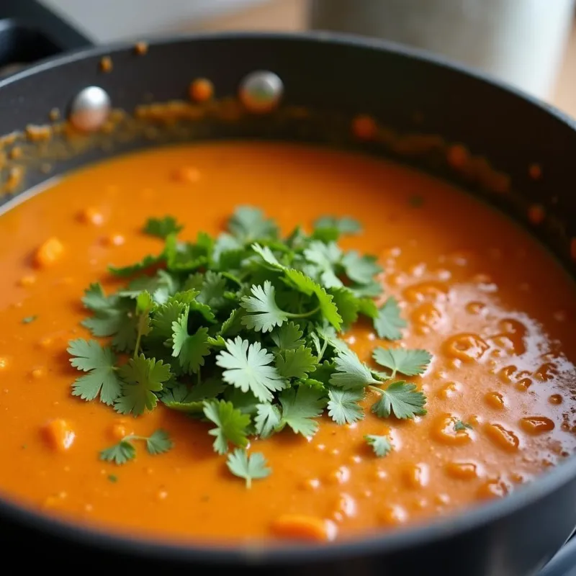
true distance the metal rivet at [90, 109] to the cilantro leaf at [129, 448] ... 16.4 cm.
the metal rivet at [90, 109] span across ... 1.5 cm.
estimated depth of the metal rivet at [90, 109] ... 49.5 cm.
